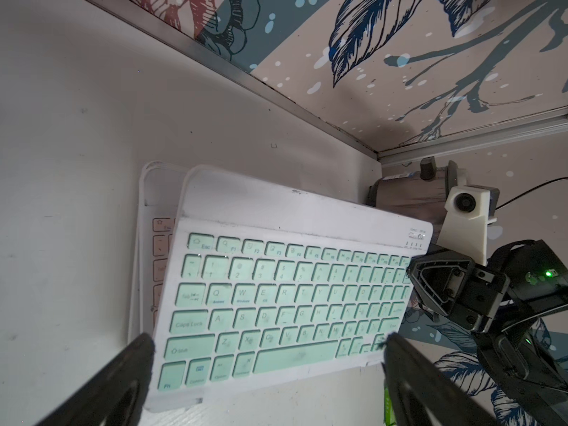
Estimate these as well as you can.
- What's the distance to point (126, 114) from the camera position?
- Estimated at 18.7 centimeters.
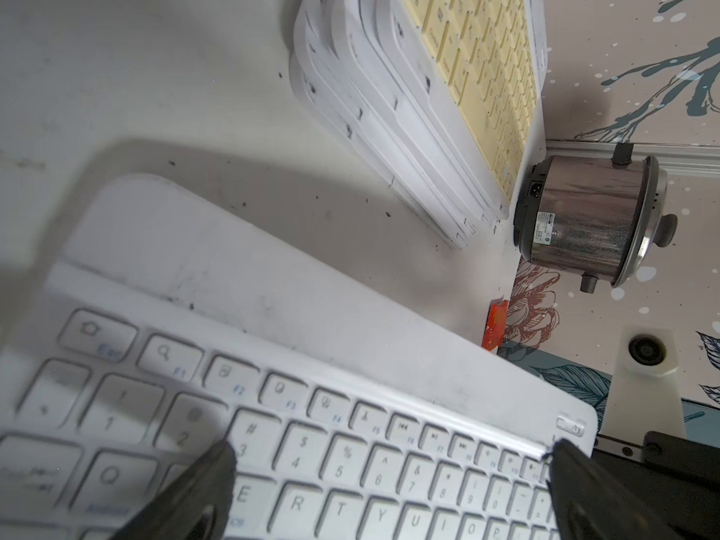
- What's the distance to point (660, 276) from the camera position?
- Estimated at 58.6 centimeters.
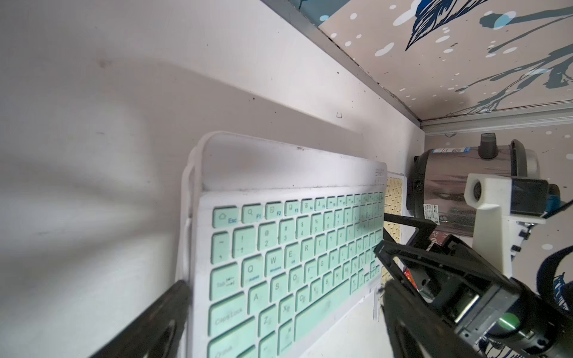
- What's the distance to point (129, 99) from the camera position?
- Estimated at 10.3 centimeters.
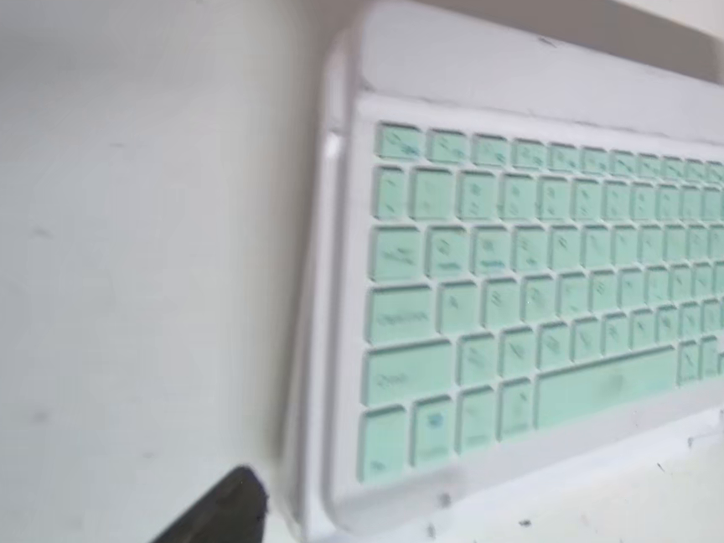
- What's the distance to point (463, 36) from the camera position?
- Estimated at 16.9 centimeters.
